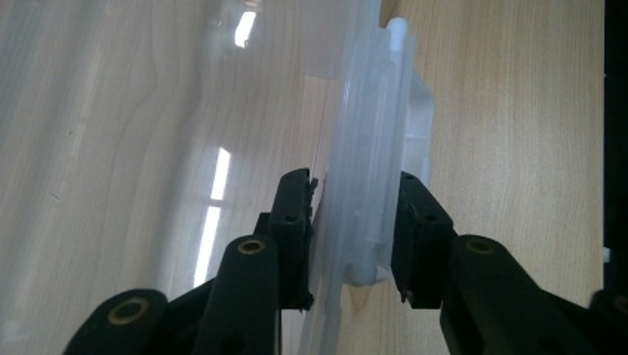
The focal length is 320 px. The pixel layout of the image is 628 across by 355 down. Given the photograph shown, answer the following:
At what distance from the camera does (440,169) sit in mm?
171

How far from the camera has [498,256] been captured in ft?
0.216

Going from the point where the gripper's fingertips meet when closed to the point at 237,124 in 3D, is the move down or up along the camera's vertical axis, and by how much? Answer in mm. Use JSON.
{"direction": "up", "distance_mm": 34}

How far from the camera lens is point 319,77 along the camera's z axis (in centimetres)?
17.5

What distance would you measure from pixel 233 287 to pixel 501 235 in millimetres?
159

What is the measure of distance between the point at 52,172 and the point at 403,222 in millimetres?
175

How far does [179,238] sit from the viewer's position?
15.9 cm

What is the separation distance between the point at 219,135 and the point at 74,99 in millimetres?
78

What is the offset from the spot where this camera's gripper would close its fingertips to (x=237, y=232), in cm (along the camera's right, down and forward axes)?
(-4.8, 2.1, 4.8)

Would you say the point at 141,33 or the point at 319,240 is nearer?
the point at 319,240

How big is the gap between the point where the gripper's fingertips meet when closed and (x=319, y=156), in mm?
59

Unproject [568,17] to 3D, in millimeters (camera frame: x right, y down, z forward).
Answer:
(151, -95, 188)

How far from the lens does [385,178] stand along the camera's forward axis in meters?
0.074

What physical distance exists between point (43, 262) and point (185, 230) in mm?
69

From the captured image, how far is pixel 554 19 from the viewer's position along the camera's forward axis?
0.187 metres

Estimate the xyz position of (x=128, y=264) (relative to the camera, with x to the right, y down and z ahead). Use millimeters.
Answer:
(-90, 43, 156)

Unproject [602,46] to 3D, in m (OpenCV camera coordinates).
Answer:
(0.169, -0.076, 0.186)

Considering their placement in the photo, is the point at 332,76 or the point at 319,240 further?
the point at 332,76

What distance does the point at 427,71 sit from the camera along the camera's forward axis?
0.587 ft

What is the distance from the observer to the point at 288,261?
0.074 metres

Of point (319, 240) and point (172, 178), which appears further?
point (172, 178)

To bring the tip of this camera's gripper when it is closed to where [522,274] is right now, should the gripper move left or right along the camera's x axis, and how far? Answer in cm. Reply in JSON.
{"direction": "right", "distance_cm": 2.9}

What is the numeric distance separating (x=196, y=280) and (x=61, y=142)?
9.9 cm

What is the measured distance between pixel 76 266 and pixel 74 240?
1.3cm

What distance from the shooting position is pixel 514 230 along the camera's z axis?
0.550ft
